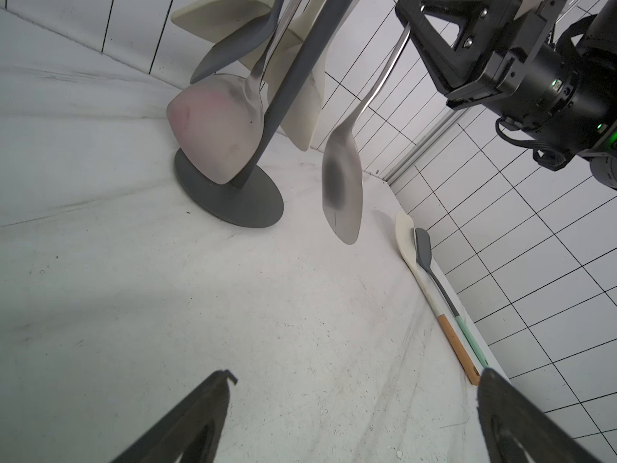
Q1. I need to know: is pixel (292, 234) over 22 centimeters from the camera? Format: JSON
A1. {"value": true}

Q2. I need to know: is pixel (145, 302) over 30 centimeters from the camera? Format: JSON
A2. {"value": false}

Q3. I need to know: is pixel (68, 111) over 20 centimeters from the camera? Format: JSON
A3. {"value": true}

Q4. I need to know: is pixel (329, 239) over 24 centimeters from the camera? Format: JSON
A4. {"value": true}

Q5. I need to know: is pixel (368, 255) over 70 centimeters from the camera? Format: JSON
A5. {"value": false}

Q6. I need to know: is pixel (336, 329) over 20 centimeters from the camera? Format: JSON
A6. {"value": true}

